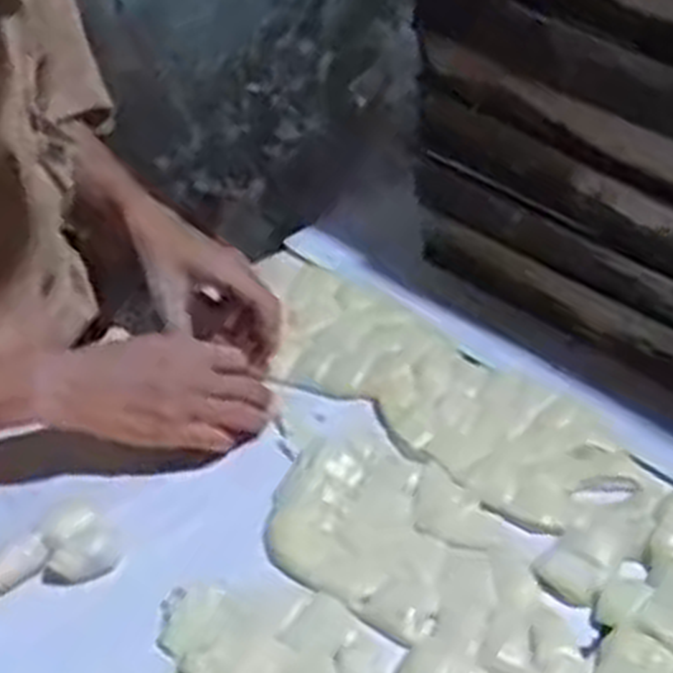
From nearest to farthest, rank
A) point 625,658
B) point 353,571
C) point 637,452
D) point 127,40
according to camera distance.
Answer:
1. point 625,658
2. point 353,571
3. point 637,452
4. point 127,40

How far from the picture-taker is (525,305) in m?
1.024

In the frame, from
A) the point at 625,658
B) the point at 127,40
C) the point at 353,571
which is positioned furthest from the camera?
the point at 127,40

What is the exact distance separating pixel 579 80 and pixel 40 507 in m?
0.502

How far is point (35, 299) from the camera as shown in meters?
1.045

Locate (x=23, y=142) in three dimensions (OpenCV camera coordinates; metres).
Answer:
(-0.245, -0.154, 0.977)

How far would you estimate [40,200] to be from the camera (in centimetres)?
101.7

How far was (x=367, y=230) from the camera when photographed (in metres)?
1.721

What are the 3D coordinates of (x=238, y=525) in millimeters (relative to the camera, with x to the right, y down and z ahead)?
(-70, 138, 887)

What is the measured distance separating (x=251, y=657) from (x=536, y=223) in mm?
436

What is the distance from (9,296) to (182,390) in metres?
0.230

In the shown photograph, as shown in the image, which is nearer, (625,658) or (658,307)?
(625,658)

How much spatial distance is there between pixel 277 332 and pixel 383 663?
0.329 metres

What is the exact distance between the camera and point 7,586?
827 mm

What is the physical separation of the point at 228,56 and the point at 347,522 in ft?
2.898

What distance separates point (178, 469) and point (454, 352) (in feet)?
0.789

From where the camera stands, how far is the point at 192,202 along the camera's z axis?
5.153 feet

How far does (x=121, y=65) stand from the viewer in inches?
59.02

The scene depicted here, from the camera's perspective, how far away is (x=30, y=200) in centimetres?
100.9

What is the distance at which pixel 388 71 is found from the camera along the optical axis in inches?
64.03

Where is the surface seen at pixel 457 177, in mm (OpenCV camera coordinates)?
(106, -140, 1028)

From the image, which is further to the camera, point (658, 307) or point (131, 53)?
point (131, 53)

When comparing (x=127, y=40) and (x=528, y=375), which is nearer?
(x=528, y=375)
